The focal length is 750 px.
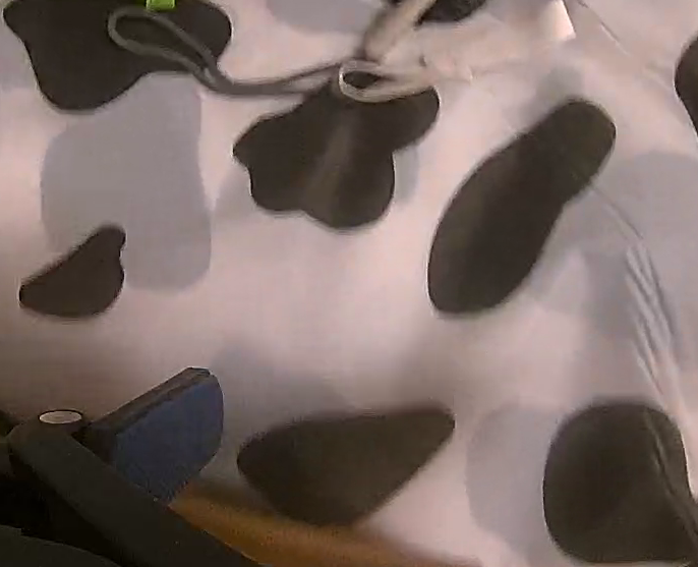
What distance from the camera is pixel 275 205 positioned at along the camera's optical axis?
249mm

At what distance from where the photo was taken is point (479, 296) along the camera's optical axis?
0.761 ft

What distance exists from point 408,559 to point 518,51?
0.19 meters

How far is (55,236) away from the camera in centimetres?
25.0

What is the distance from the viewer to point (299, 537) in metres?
0.18

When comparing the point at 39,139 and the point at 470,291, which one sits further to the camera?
the point at 39,139

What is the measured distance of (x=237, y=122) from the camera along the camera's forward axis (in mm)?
268

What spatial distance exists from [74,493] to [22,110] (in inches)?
9.07

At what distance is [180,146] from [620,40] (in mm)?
170

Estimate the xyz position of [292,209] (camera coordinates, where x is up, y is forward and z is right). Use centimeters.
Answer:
(2.4, 24.8, -1.9)

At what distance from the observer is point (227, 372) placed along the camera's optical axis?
232 millimetres

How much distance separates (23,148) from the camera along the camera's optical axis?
0.864ft

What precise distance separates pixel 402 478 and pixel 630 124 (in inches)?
5.62

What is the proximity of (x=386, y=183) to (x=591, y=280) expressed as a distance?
74 millimetres

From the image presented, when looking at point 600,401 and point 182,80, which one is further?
point 182,80

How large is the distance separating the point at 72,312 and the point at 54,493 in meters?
0.17

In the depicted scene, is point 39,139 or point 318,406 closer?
point 318,406

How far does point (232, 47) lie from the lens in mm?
286

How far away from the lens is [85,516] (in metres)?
0.07

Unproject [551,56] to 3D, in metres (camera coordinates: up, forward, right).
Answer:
(0.085, 0.270, 0.075)

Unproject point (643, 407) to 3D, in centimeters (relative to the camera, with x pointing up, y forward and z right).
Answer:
(-3.9, 21.8, 8.8)
